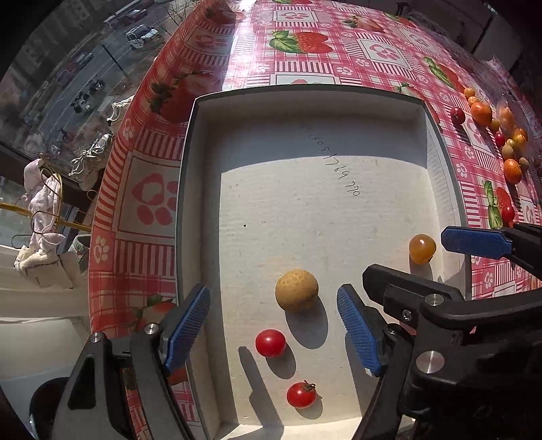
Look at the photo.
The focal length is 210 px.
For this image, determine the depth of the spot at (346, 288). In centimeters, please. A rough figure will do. 11 cm
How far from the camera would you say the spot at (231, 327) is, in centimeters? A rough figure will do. 14 cm
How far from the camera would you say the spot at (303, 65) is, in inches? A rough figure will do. 7 in
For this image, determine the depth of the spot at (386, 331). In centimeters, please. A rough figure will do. 7 cm
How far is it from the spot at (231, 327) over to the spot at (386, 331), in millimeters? 110 mm
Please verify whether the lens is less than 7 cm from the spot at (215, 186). no
